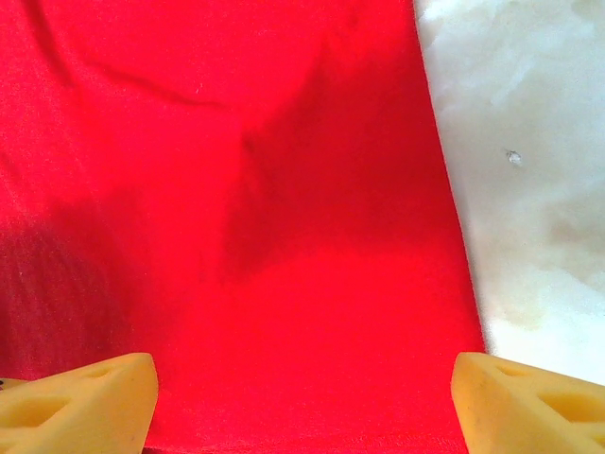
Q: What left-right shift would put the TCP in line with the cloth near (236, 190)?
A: From here, 3.5 cm left.
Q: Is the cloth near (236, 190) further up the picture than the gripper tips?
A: Yes.
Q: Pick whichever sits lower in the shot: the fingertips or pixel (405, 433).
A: In the shot, pixel (405, 433) appears lower than the fingertips.
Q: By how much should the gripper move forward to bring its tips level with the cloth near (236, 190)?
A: Something like 12.0 cm.
